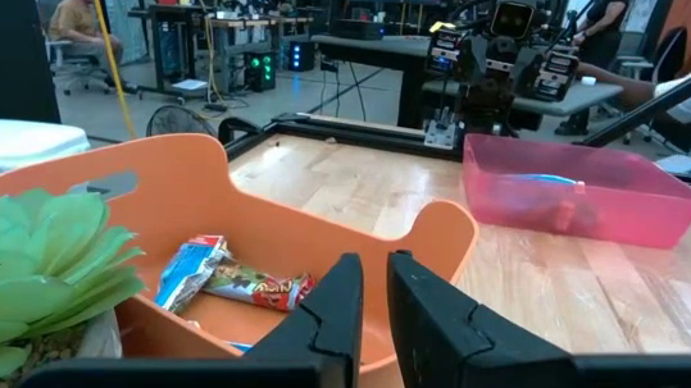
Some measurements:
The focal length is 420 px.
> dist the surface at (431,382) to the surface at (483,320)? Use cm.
~1.5 cm.
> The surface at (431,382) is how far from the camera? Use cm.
~7.3 cm.
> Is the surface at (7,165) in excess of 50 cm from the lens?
Yes.
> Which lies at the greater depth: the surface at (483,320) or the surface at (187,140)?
The surface at (187,140).
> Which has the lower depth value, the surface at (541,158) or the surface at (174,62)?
The surface at (541,158).
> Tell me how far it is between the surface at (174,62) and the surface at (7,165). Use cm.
~345.8 cm.
